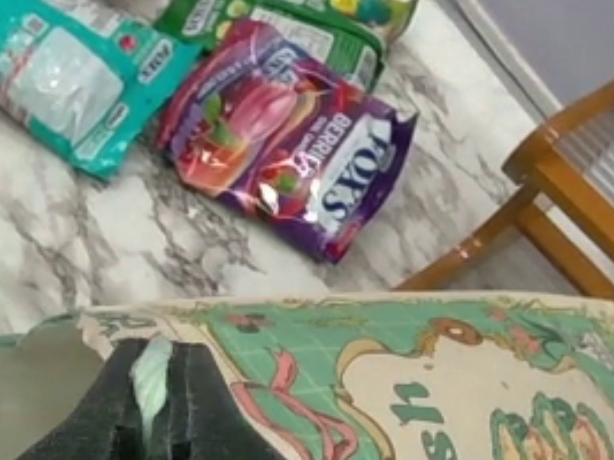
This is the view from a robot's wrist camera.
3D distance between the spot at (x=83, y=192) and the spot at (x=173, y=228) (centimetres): 5.8
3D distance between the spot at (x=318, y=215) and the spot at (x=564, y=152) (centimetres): 15.9
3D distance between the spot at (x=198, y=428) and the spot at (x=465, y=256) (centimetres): 45.6
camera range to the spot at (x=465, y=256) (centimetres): 54.5
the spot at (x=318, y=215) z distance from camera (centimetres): 54.9
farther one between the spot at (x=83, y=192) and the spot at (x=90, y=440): spot at (x=83, y=192)
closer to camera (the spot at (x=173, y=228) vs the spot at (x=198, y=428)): spot at (x=198, y=428)
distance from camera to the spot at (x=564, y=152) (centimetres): 44.1
